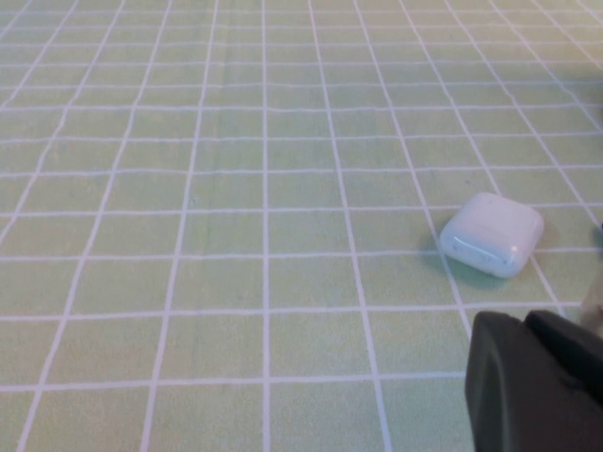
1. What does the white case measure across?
4.3 cm.
